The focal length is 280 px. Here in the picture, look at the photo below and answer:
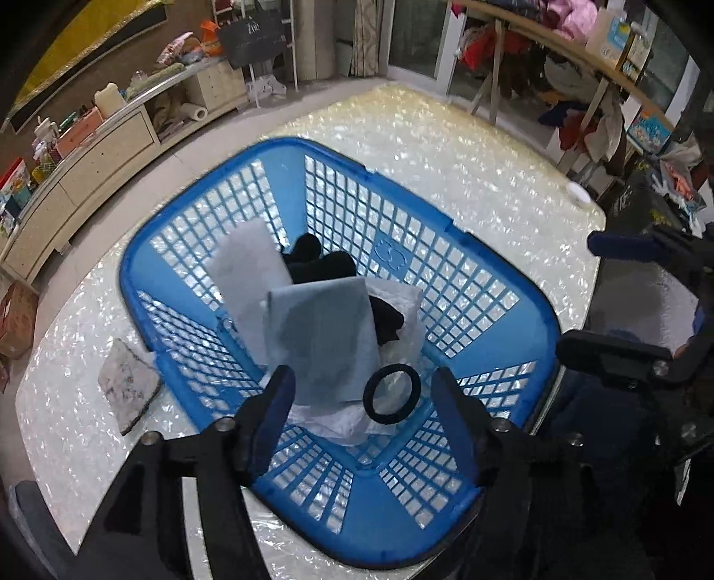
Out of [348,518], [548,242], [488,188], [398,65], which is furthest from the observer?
[398,65]

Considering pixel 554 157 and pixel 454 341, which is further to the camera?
pixel 554 157

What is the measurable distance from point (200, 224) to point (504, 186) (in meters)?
0.432

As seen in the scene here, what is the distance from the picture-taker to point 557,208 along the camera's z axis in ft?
1.223

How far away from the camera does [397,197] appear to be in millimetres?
166

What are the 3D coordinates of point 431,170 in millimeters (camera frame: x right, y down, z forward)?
(110, -199, 380)

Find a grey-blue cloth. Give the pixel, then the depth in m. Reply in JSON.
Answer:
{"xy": [321, 335], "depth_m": 0.155}

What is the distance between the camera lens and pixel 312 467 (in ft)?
0.510

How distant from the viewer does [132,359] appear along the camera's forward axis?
0.223m

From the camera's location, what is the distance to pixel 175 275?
0.620ft

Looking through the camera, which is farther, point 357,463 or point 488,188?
point 488,188

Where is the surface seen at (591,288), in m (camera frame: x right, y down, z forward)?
(0.349, -0.016, 0.304)

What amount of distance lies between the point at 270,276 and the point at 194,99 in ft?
5.662

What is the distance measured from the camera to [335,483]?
0.507 ft

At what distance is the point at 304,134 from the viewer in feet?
1.347

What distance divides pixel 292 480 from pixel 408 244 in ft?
0.549

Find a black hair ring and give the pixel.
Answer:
(392, 393)

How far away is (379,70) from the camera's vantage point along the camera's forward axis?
151.8 cm

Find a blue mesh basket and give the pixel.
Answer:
[451, 268]

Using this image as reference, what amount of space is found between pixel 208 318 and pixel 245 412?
19.5 centimetres

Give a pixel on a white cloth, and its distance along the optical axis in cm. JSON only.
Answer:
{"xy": [250, 268], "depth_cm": 15.2}
